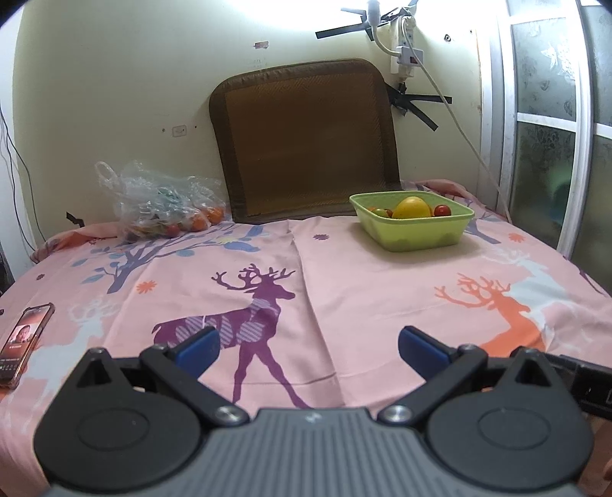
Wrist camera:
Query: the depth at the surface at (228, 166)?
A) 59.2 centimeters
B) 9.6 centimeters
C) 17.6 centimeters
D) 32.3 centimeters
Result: A) 59.2 centimeters
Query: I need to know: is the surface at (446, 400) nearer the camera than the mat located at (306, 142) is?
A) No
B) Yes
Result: B) Yes
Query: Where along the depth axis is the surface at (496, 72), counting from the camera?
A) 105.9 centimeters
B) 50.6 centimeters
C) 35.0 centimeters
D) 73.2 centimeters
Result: B) 50.6 centimeters
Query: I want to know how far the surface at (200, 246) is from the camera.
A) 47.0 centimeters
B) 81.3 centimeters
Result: A) 47.0 centimeters
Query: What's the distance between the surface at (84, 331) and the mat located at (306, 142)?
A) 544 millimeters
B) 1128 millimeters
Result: A) 544 millimeters
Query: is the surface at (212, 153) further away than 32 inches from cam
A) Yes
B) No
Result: B) No
